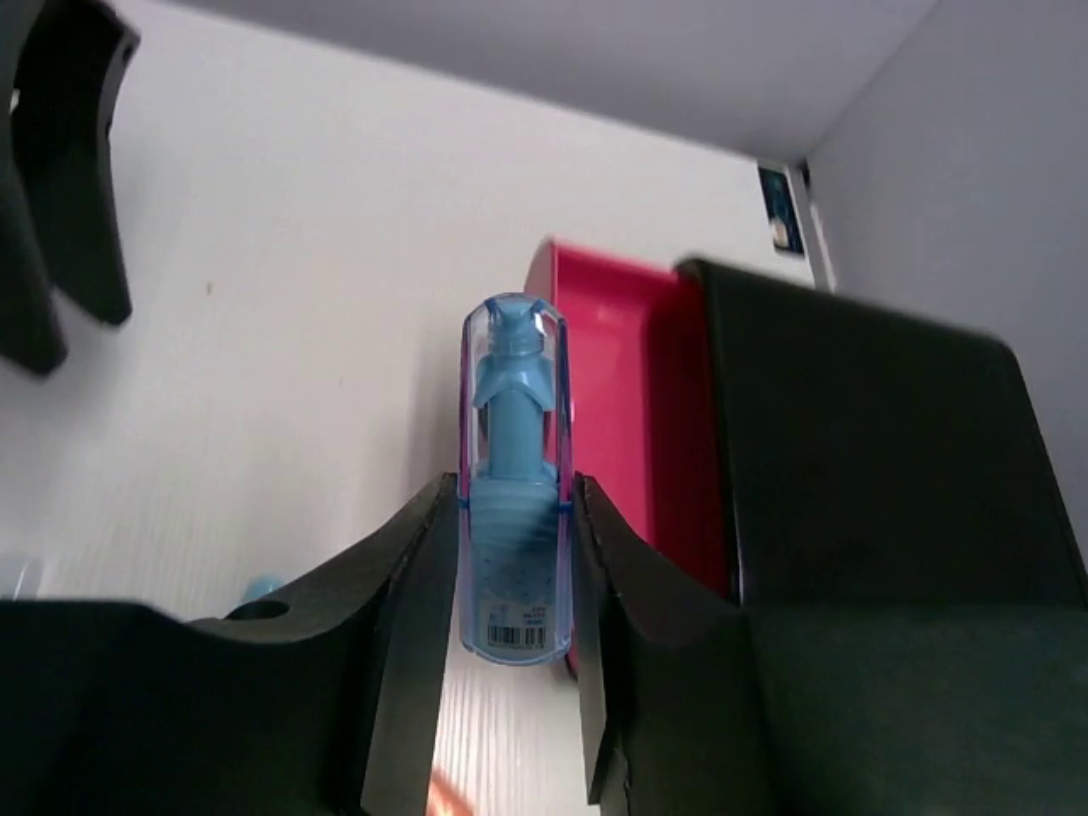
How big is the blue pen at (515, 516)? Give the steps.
True size ≈ 7.7 cm
Endpoints: (515, 294), (515, 663)
Apparent size = 663 - 294 = 369 px
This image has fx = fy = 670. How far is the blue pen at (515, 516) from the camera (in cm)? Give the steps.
Depth = focal length × true size / apparent size = 670 × 7.7 / 369 = 14.0 cm
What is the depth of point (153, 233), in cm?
42.7
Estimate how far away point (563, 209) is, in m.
0.554
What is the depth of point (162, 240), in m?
0.427
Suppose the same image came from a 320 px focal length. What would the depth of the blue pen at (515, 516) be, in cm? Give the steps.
Depth = focal length × true size / apparent size = 320 × 7.7 / 369 = 6.7 cm
